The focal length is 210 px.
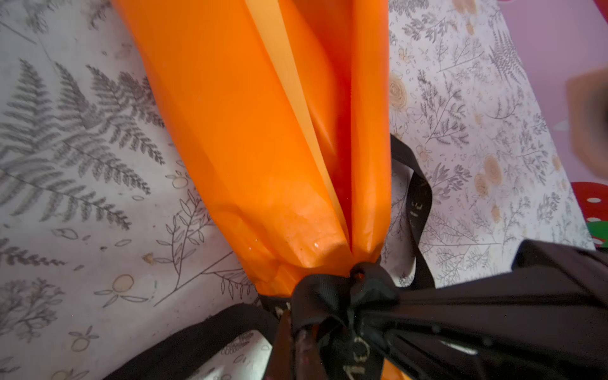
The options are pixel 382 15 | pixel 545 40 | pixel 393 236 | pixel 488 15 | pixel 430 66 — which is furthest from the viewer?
pixel 545 40

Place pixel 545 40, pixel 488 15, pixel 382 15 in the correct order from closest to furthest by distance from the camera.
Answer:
pixel 382 15
pixel 488 15
pixel 545 40

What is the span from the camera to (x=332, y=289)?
0.100 meters

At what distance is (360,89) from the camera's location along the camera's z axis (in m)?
0.106

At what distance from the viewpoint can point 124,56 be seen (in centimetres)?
12.6

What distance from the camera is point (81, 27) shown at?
0.119 metres

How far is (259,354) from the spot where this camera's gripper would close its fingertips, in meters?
0.055

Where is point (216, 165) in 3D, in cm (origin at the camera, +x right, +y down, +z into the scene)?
(-3.6, -1.4, 9.6)

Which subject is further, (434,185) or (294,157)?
(434,185)

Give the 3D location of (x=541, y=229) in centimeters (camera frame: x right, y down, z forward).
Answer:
(35.9, 4.1, 31.0)

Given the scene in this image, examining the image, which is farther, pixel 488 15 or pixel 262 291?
pixel 488 15

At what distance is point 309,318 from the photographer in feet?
0.276

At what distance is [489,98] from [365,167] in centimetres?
34.3

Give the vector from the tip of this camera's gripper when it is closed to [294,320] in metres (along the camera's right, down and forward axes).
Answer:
(0.000, -0.006, -0.009)

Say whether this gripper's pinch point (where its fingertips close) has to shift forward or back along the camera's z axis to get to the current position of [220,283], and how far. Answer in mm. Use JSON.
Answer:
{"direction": "forward", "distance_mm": 33}

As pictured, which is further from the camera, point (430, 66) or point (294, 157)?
point (430, 66)

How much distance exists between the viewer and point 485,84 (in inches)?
12.30

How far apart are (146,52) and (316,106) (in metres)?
0.081

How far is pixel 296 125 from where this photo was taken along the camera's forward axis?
0.104m

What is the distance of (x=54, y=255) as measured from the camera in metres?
0.100

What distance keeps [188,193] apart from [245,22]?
89 mm

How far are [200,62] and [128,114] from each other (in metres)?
0.063

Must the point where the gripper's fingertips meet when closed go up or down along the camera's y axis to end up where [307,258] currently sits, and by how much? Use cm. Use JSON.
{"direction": "up", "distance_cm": 2.3}

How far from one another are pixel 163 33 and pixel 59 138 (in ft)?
0.249

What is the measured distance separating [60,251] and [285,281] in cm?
10.8

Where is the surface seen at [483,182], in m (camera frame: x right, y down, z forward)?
(0.235, -0.020, 0.266)

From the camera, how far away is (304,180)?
10.4cm
